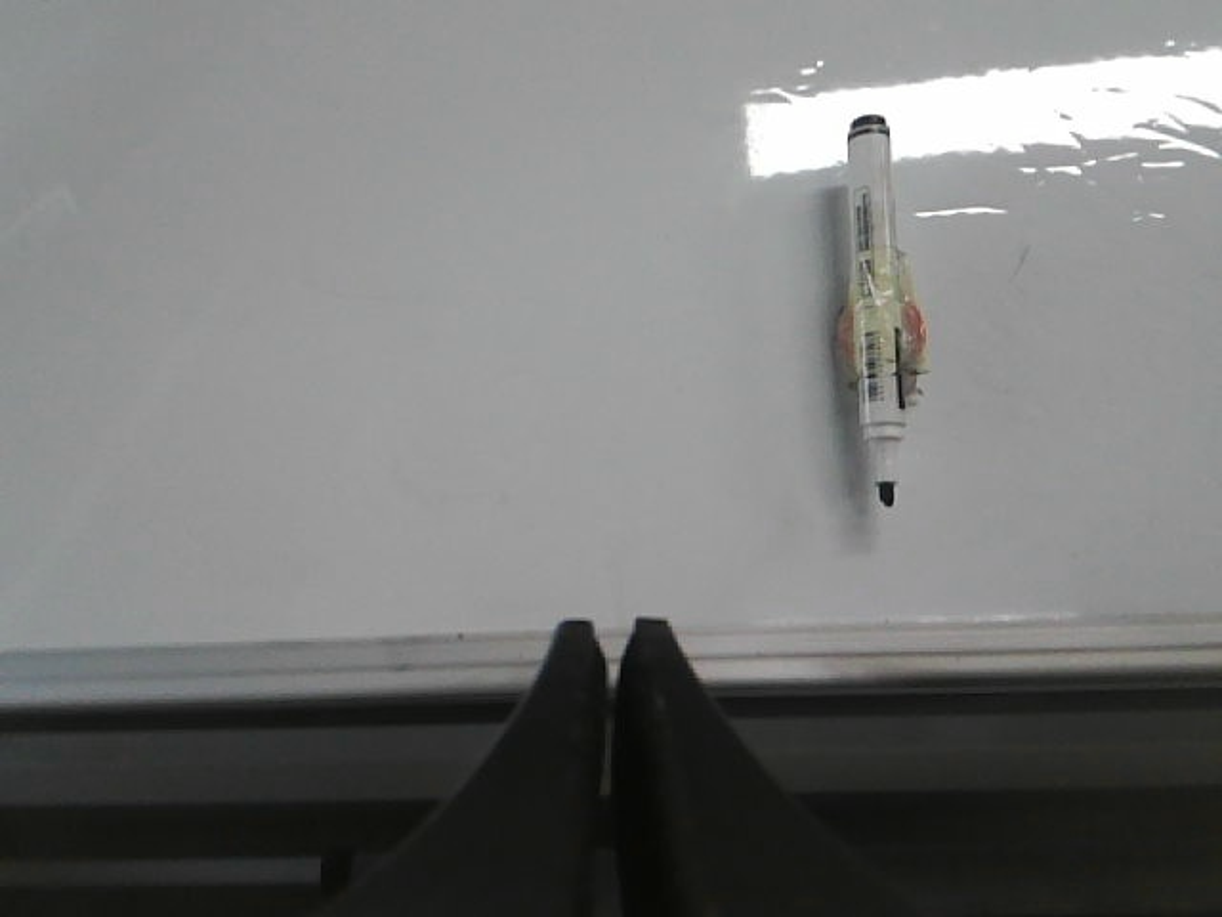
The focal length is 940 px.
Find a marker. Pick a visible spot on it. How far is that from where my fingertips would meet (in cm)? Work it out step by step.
Where the fingertips would meet: at (608, 688), depth ≈ 11.6 cm
Marker: at (884, 339), depth ≈ 31.3 cm
Ahead = object depth - fingertip depth = 31.3 - 11.6 = 19.7 cm
Right of the fingertips ≈ 9.1 cm
Down from the fingertips ≈ -6.0 cm
Total distance = √(ahead² + right² + down²) = √(19.7² + 9.1² + (-6.0)²) = 22.5 cm
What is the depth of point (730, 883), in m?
0.065
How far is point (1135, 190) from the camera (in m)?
0.348
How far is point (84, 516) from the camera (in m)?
0.334
